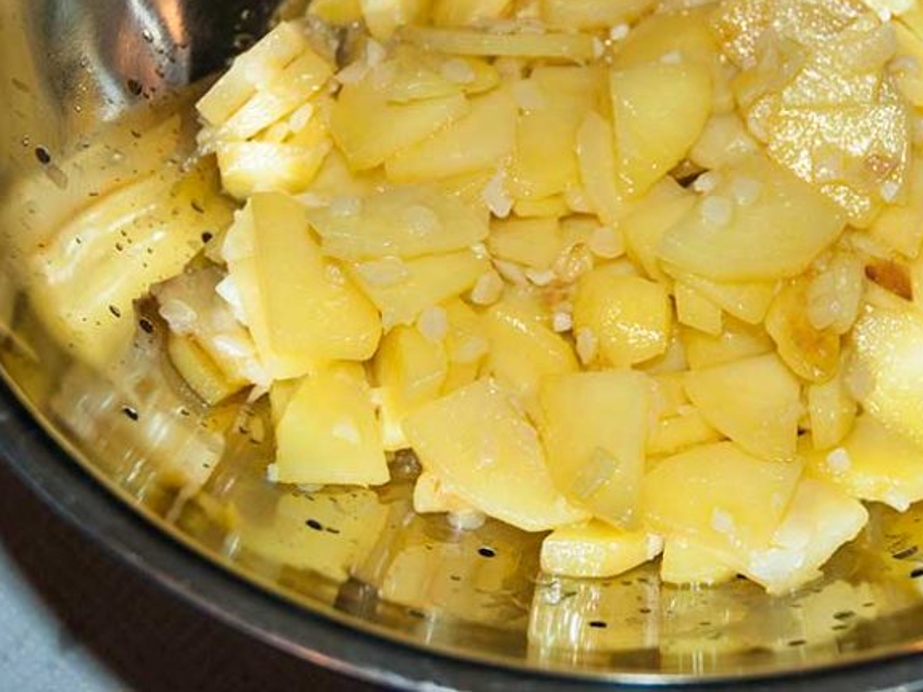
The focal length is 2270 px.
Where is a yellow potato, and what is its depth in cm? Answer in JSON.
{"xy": [752, 227], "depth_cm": 45.4}
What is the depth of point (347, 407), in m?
0.449
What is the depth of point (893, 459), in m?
0.443
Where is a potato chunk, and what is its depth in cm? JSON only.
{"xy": [490, 458], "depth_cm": 43.8}
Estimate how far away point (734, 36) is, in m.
0.485
